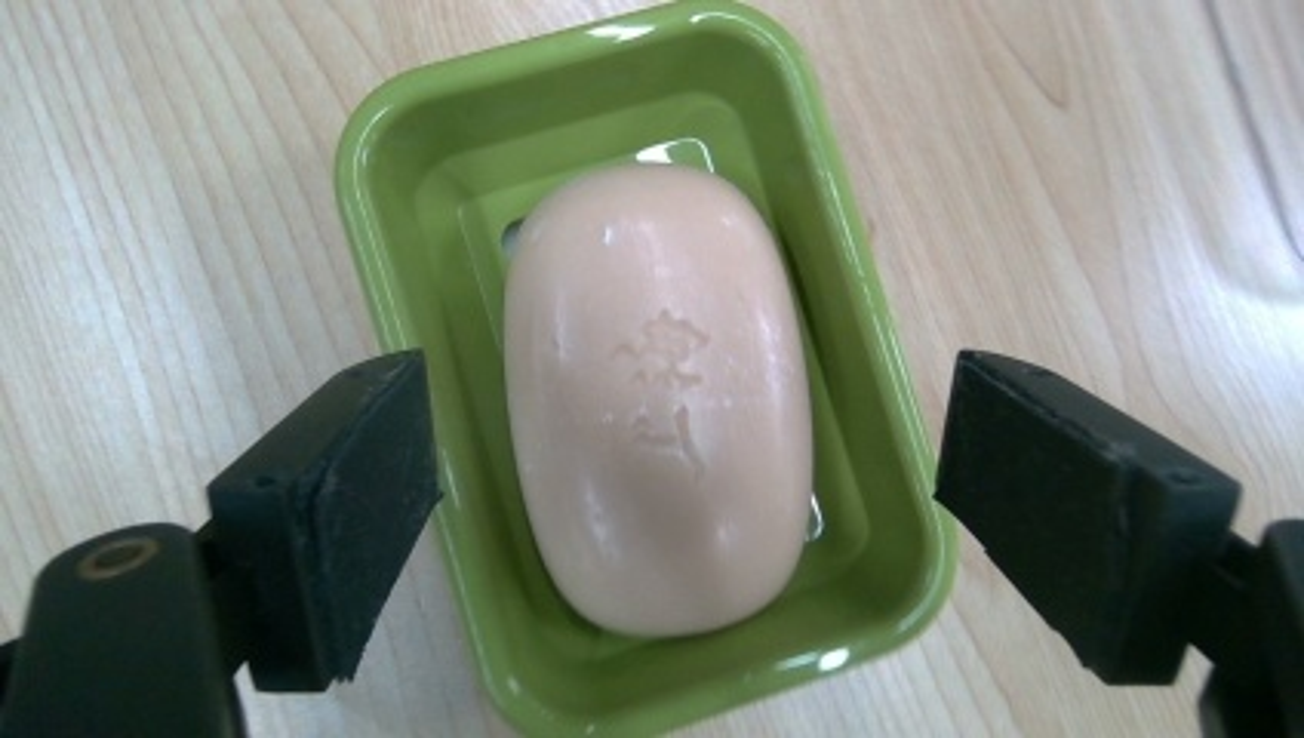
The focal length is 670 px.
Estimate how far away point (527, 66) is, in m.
0.124
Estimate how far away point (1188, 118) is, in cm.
16.9
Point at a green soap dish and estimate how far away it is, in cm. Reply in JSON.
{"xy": [678, 84], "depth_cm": 13.8}
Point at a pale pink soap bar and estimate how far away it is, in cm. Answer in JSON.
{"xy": [659, 395], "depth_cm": 11.8}
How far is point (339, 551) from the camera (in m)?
0.068
